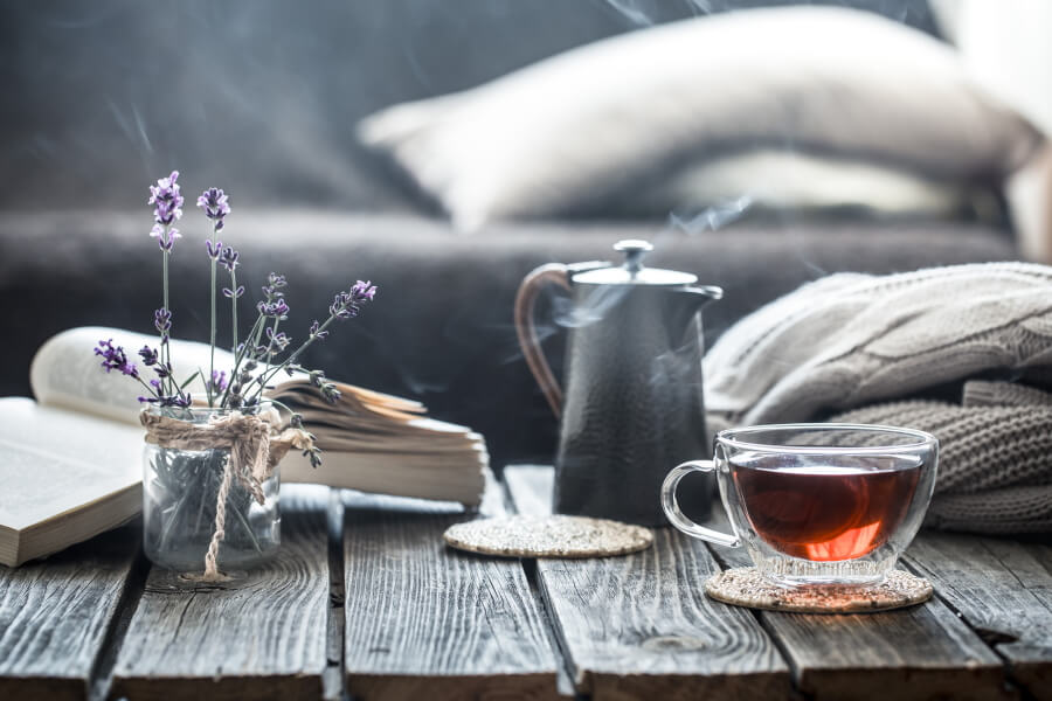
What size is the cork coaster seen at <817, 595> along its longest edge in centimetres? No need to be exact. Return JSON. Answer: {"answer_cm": 10}
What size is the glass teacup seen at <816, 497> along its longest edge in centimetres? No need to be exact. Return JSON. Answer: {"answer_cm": 12}
